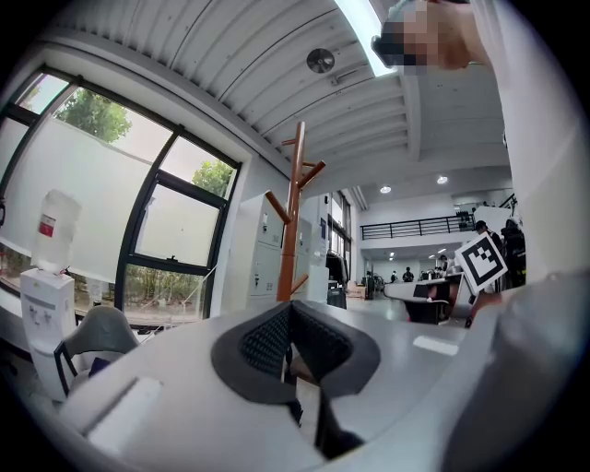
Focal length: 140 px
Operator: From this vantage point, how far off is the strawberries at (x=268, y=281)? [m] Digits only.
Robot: Not in frame
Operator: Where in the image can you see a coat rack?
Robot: (x=293, y=213)
